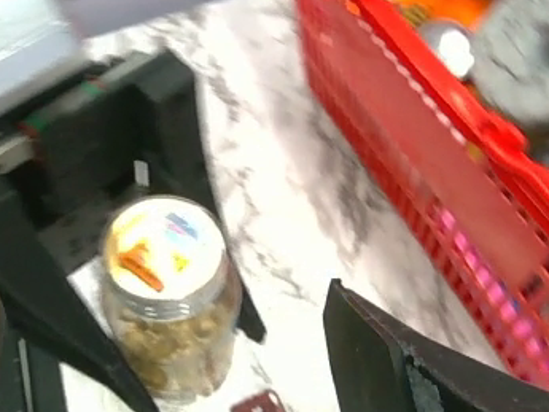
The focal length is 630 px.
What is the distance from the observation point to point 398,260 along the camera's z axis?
580 millimetres

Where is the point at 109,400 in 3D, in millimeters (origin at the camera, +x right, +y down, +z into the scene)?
(-141, 166, 516)

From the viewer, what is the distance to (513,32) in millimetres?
497

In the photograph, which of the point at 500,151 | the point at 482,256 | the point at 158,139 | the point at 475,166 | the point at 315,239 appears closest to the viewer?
the point at 158,139

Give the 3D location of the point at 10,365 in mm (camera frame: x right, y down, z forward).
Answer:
(-237, 144, 533)

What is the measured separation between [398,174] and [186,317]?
1.227 feet

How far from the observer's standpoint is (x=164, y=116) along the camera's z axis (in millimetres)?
215

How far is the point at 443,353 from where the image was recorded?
105mm

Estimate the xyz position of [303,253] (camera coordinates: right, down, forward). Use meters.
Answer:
(0.025, 0.044, 0.584)

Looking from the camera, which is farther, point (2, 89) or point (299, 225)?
point (299, 225)

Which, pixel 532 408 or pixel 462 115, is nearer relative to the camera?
pixel 532 408

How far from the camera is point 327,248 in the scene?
0.587 meters

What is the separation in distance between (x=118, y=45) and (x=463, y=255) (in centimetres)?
46.2

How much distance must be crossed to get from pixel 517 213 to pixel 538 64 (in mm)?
165

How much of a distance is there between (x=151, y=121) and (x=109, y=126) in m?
0.016

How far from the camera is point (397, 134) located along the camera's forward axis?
49.9 centimetres

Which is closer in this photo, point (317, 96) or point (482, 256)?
point (482, 256)

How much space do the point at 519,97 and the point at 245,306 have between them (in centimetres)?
32.6

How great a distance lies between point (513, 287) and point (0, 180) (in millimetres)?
356

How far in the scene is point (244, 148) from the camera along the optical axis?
646 mm

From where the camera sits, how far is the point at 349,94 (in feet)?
1.833

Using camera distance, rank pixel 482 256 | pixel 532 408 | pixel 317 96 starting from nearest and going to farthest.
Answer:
pixel 532 408, pixel 482 256, pixel 317 96

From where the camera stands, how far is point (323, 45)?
55.9 centimetres
